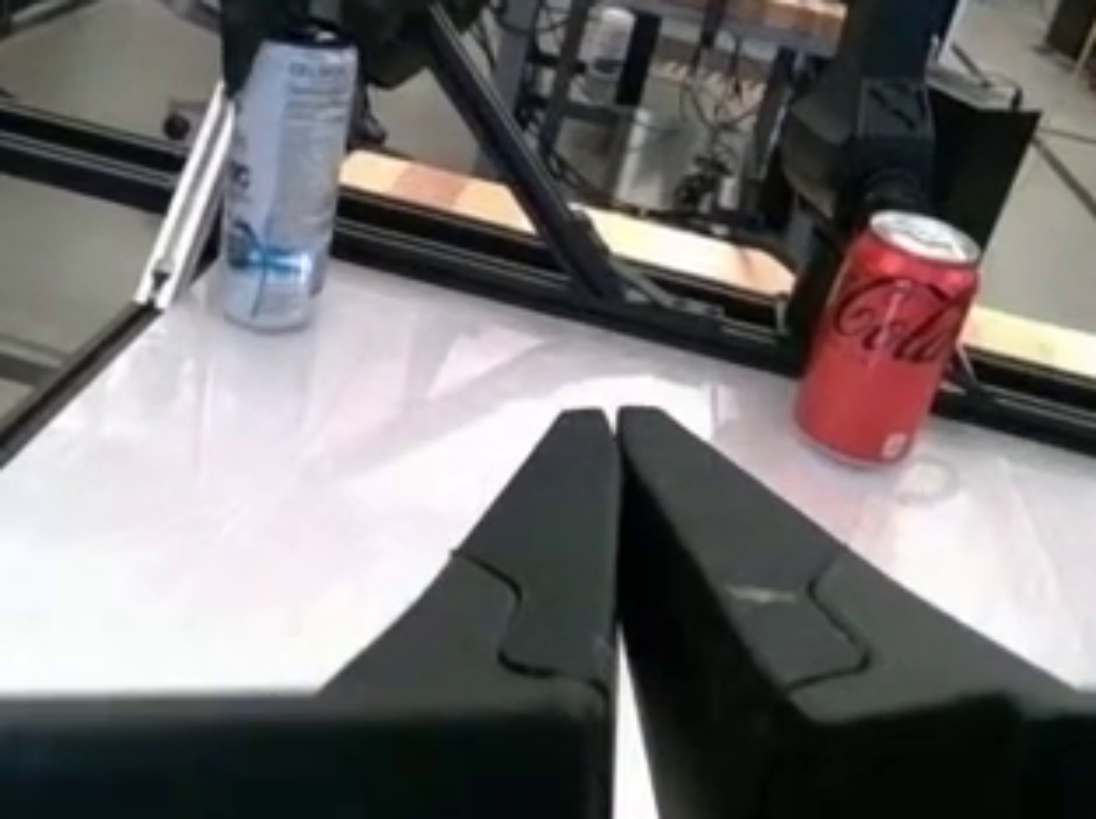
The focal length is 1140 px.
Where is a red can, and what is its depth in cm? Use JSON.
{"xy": [898, 309], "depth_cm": 56.4}
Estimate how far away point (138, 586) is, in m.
0.42
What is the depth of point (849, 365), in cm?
58.4
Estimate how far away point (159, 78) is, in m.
3.36
